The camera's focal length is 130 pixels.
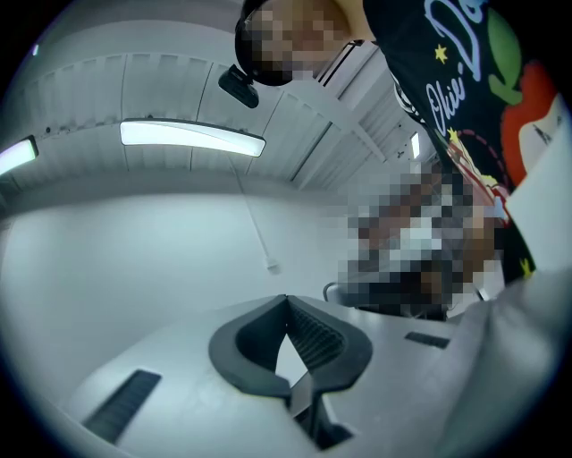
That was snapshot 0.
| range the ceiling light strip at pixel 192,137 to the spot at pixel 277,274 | 1.34m |
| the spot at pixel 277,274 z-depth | 1.18m |
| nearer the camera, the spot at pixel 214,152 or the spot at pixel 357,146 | the spot at pixel 214,152 |
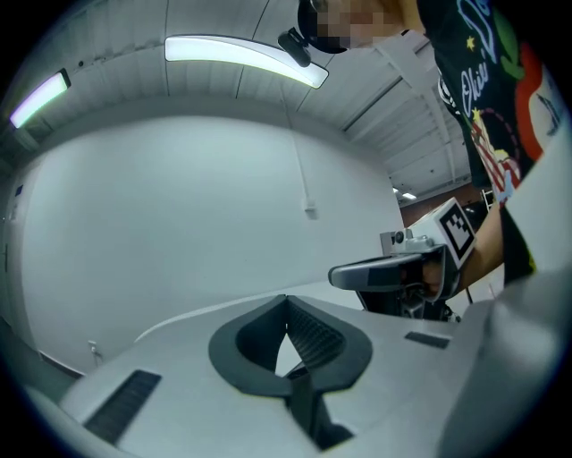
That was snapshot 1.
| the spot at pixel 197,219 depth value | 0.73m |
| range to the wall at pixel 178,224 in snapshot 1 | 0.68m |
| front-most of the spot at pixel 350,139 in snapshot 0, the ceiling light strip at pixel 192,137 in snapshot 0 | the ceiling light strip at pixel 192,137 in snapshot 0 |
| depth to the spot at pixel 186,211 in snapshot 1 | 0.71m |
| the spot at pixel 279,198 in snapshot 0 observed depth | 1.84m |
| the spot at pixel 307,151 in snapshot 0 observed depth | 1.86m |
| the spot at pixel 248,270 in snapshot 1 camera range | 0.79m |
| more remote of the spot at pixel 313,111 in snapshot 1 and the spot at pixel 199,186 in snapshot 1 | the spot at pixel 313,111 in snapshot 1 |
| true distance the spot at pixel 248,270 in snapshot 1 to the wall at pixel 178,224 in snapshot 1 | 0.52m |
